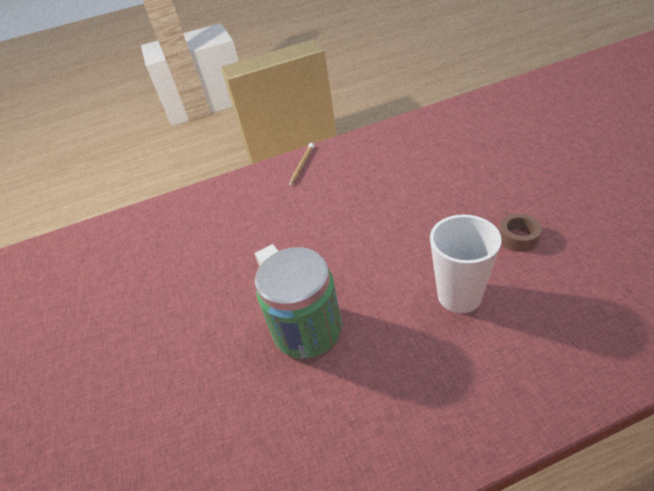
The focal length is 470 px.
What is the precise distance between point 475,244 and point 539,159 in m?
0.261

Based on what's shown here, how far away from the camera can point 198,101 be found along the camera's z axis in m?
2.473

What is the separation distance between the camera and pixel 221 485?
41.5 centimetres

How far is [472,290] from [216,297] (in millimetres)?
301

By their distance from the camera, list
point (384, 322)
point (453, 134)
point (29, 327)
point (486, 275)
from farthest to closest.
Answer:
1. point (453, 134)
2. point (29, 327)
3. point (384, 322)
4. point (486, 275)

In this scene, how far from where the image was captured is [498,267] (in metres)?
0.544

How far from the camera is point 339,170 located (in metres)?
0.721

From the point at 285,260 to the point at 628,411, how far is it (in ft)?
1.104

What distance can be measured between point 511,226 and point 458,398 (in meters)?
0.241

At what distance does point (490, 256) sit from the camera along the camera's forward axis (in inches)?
17.23

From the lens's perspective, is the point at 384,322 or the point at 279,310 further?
the point at 384,322

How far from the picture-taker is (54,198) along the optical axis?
2.186m

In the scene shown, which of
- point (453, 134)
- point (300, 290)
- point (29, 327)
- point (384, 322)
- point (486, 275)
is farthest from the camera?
point (453, 134)

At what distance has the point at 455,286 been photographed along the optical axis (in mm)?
470

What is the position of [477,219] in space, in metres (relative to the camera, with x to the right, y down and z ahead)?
(0.153, -0.026, 0.475)

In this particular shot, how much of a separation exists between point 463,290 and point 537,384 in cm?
10.9

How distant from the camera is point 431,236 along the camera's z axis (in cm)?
46.6

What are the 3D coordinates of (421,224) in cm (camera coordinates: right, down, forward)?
(12.4, -2.7, 61.2)

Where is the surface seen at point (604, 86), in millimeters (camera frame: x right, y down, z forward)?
(466, -267, 784)

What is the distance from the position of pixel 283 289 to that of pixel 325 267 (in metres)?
0.046

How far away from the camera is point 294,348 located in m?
0.476

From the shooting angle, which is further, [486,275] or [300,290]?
[486,275]

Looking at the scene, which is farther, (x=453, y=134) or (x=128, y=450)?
(x=453, y=134)
